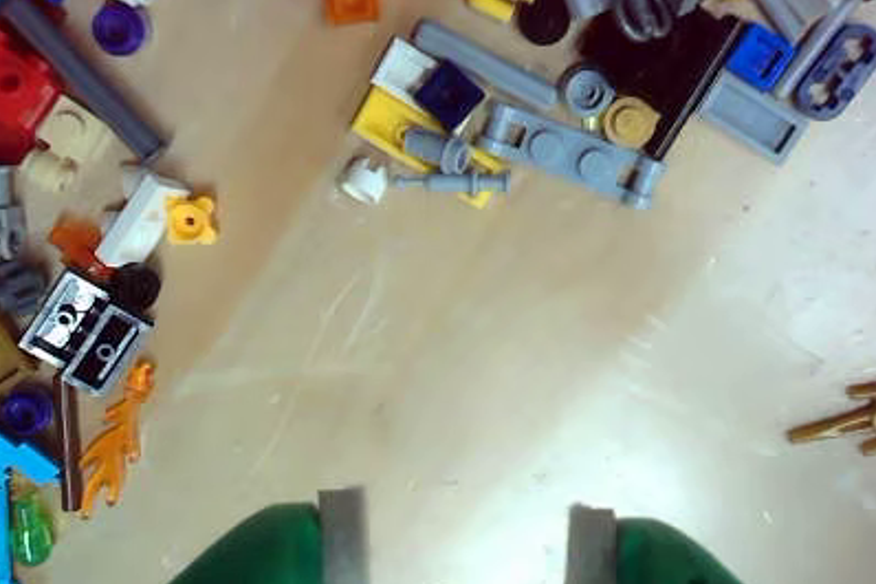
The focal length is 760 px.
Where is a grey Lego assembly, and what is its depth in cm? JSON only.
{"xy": [436, 40], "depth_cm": 12.4}
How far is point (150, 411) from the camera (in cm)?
14.9
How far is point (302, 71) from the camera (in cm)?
13.3
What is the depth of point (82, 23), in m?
0.132
